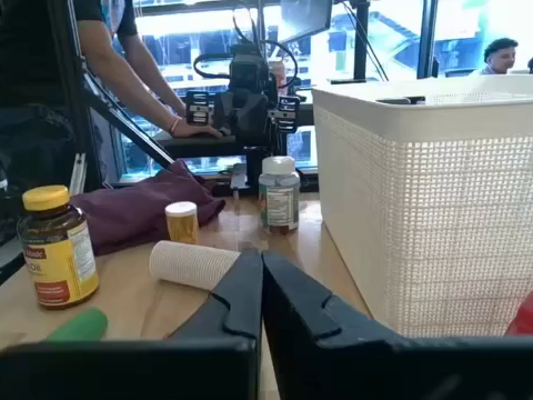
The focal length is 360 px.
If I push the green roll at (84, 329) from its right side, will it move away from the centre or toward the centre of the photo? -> away from the centre
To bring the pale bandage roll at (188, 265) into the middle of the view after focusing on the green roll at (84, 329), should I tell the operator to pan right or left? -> right
